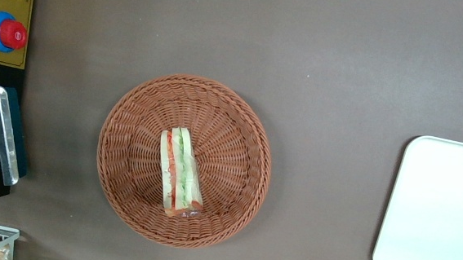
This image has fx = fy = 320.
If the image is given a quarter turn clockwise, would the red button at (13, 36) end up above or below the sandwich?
Above

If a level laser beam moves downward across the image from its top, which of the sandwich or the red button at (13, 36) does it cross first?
The red button

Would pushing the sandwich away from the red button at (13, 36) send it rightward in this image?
Yes

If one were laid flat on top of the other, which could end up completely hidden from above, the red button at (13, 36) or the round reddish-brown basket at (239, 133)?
The red button

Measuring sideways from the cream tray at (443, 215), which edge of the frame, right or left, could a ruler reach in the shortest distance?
Right

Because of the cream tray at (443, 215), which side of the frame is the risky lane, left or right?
Right

